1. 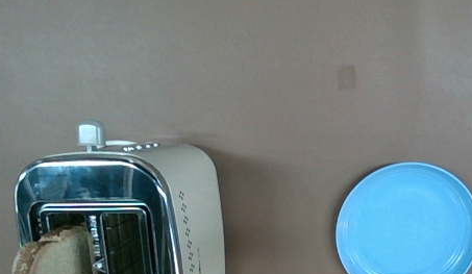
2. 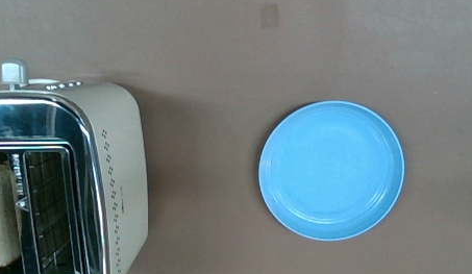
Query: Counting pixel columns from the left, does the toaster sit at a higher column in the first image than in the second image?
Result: Yes.
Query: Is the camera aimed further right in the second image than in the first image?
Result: Yes.
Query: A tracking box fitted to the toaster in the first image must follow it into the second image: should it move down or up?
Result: Up.
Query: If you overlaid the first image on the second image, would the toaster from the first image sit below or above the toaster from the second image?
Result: Below.
